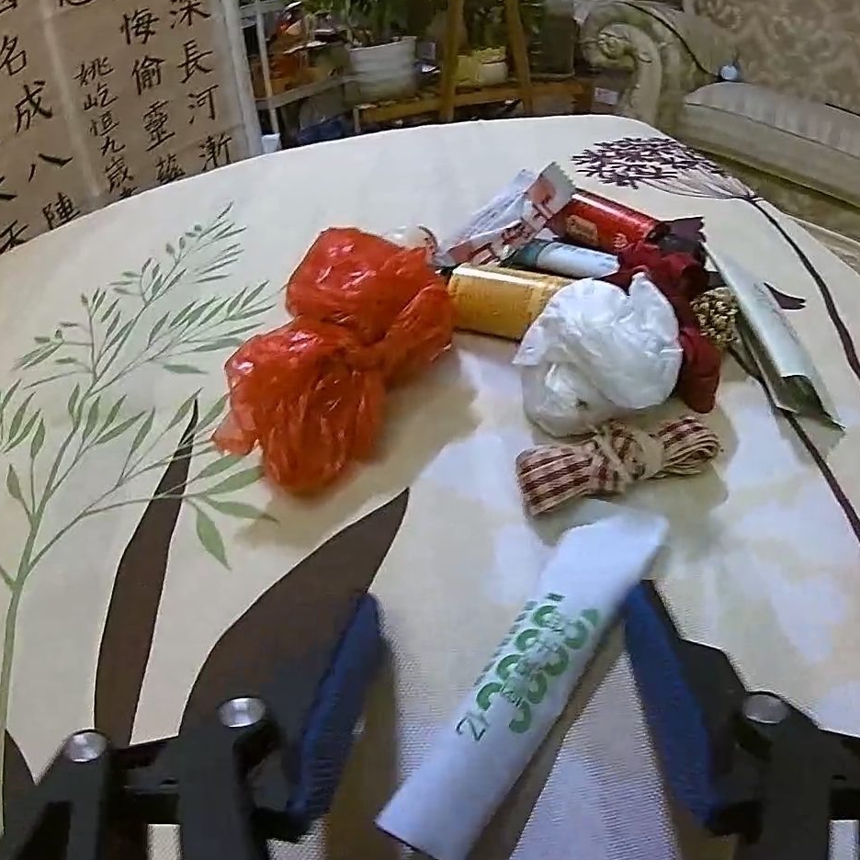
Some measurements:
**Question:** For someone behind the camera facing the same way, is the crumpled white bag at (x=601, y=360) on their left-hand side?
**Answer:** no

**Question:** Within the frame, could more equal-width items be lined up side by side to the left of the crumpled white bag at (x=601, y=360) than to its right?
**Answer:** yes

